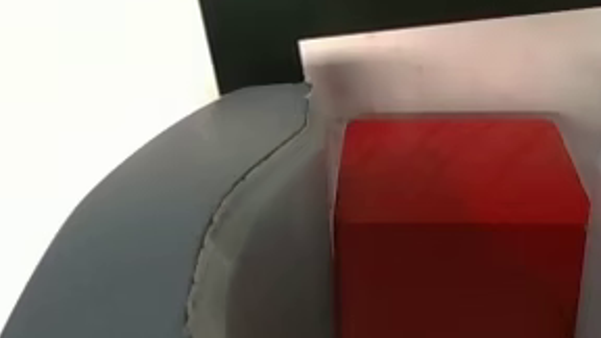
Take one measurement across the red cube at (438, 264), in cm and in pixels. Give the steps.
True size ≈ 3.8 cm
Edge pixels: (337, 264), (581, 264)
Size in pixels = 581 - 337 = 244 px
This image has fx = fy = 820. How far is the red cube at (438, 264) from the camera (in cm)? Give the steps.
Depth = focal length * true size / size in pixels = 820 * 3.8 / 244 = 12.8 cm
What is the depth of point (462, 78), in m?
0.16
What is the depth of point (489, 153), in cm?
14.7
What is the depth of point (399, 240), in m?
0.13
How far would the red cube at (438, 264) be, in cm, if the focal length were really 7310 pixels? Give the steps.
Depth = focal length * true size / size in pixels = 7310 * 3.8 / 244 = 113.8 cm
